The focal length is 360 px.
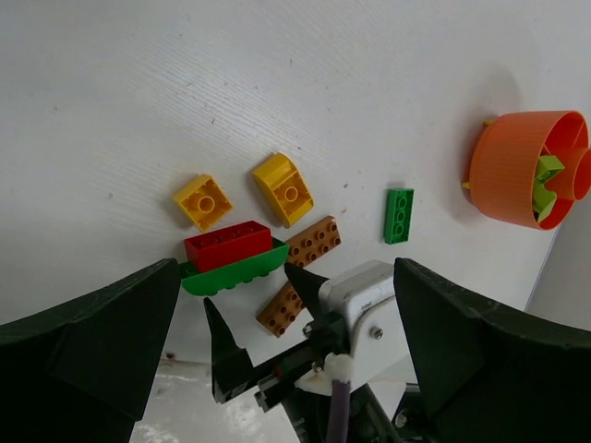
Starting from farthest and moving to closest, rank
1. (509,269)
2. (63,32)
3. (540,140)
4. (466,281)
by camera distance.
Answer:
(509,269) → (466,281) → (540,140) → (63,32)

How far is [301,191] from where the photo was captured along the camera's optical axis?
0.324 metres

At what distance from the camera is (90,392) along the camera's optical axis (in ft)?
0.290

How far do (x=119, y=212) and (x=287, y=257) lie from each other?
0.151 m

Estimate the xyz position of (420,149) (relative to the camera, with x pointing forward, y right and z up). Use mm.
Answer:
(427, 145, 92)

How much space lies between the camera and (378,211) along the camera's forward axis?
411 millimetres

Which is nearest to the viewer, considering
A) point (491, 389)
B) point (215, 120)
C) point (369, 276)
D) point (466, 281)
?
point (491, 389)

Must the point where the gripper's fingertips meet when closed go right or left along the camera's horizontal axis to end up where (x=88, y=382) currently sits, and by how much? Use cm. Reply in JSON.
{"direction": "left", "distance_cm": 4.5}

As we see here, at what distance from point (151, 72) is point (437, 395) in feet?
0.845

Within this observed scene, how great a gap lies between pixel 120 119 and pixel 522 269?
0.696m

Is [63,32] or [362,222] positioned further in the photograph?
[362,222]

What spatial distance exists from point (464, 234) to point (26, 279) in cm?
51.2

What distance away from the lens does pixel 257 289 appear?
0.342 metres

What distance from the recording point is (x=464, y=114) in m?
0.459

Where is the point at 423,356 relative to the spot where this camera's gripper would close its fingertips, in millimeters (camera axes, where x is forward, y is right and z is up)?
(-34, 46, -26)

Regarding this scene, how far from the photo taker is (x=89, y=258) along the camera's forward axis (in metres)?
0.255

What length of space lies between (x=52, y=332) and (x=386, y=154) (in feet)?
1.211

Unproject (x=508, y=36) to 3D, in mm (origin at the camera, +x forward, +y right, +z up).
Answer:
(475, 279, 253)

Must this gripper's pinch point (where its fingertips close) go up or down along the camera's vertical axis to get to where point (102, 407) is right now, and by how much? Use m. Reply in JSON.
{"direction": "down", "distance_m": 0.031}

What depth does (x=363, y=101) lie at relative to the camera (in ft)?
1.188

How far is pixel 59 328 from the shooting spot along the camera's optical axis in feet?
0.258

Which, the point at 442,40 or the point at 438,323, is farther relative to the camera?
the point at 442,40

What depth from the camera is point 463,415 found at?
88 millimetres

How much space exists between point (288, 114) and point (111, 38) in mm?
144

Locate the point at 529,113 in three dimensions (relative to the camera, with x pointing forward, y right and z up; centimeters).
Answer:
(44.6, 28.9, 14.2)

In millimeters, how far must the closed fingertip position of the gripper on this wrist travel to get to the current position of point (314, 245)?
209
